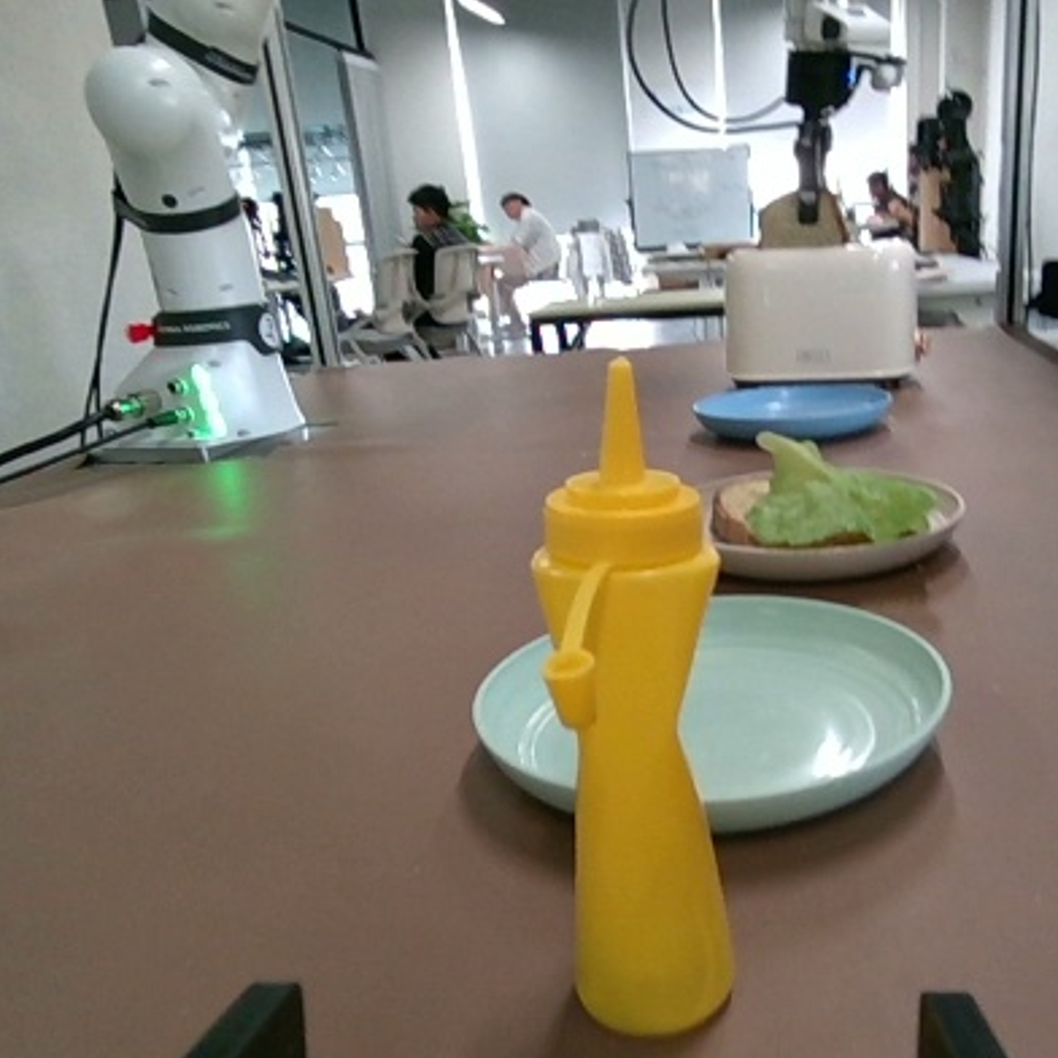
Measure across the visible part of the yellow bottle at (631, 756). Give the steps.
True size ≈ 17.9 cm
Edge pixels: (616, 360), (643, 1034)
Size in pixels = √((643 - 616)² + (1034 - 360)²) = 675 px
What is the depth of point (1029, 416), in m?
1.04
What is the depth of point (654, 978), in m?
0.28
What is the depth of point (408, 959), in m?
0.32
